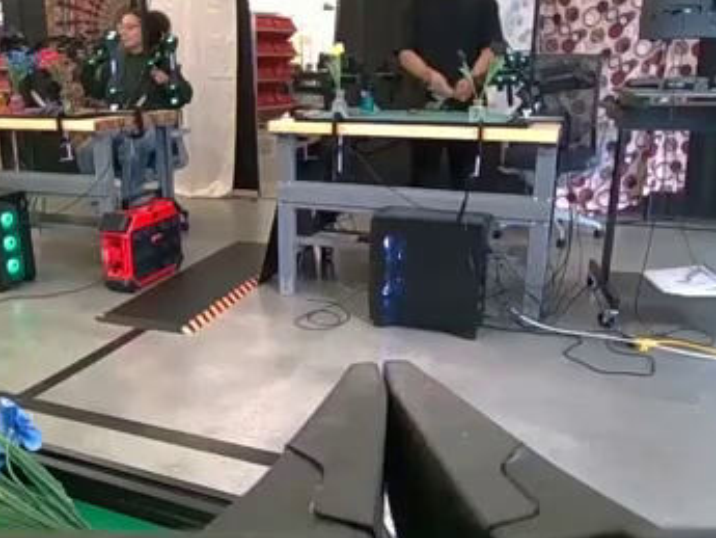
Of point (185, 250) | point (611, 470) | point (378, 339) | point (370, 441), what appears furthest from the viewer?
point (185, 250)

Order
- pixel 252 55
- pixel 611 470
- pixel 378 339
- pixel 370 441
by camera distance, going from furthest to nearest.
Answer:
pixel 252 55 > pixel 378 339 > pixel 611 470 > pixel 370 441

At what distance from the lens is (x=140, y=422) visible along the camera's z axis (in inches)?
81.06

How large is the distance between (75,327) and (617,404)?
6.965 ft

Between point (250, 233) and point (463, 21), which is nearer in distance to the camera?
point (463, 21)

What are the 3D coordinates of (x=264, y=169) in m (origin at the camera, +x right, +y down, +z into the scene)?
(-0.719, -0.756, 5.104)

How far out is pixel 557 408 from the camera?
2.240 metres

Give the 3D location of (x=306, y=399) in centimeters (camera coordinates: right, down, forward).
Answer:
(-17.7, 43.6, 223.7)

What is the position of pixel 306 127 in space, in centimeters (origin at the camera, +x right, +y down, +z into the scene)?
(-22.3, -58.9, 282.2)

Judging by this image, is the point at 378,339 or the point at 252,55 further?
the point at 252,55

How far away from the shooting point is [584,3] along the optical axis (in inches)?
170.38

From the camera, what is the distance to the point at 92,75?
10.814 ft

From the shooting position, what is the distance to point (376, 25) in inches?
156.99

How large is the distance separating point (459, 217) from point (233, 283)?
1.221 meters

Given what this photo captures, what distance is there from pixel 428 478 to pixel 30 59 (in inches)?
147.21

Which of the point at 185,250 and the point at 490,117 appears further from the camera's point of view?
the point at 185,250

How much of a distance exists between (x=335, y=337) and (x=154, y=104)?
1.615 m

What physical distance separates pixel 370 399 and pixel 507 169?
2816 mm

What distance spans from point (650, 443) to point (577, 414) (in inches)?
8.96

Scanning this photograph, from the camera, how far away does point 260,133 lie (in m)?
4.972

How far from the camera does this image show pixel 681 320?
9.605 ft

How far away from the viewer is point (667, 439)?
2081mm

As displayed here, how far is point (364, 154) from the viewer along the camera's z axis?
2.960 m
